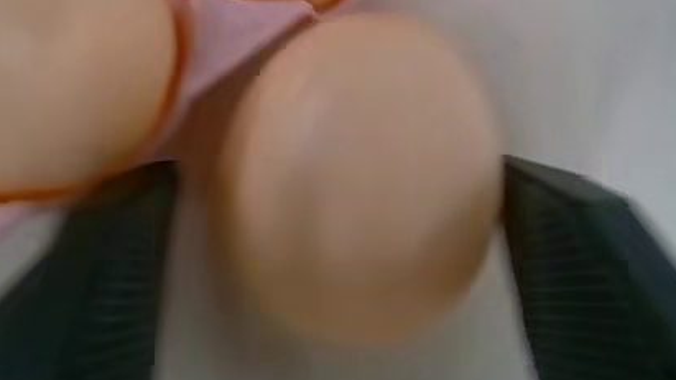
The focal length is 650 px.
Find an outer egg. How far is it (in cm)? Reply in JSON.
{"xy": [357, 198], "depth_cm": 7.9}
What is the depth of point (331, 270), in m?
0.081
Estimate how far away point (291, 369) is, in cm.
9.4
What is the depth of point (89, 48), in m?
0.076
